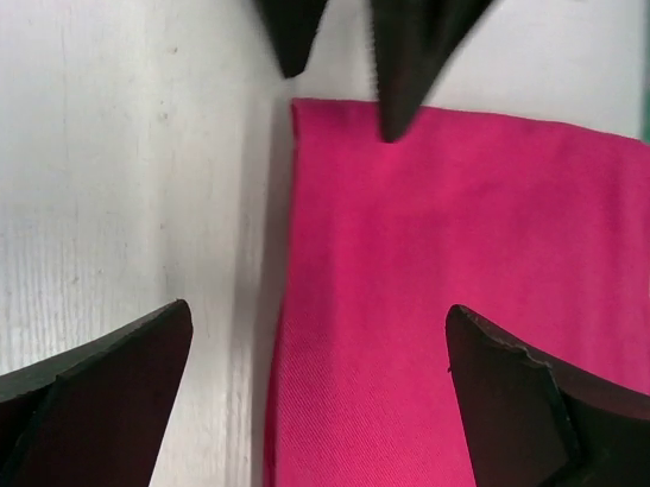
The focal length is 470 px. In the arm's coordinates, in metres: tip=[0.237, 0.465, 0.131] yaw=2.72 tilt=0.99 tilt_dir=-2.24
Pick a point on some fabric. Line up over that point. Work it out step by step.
Fabric: pixel (396, 316)
Spot straight below the gripper: (254, 304)
Offset right in the image ≈ 0.071 m
Offset up in the image ≈ -0.007 m
Image right, in the arm's axes = (cos(yaw), sin(yaw)) = (cos(2.72), sin(2.72)) = (-0.912, 0.409)
Image up, in the arm's axes = (-sin(yaw), cos(yaw)) = (-0.409, -0.912)
Move = offset right · image right + offset up · image up = 0.071 · (-0.912, 0.409) + (-0.007) · (-0.409, -0.912) = (-0.062, 0.035) m
Target = tip + move = (0.237, 0.465) + (-0.062, 0.035) = (0.175, 0.500) m
Distance to move = √((-0.062)² + 0.035²) = 0.071 m
Lined up before the move (within 0.02 m)? 0.071 ≥ 0.02, so no
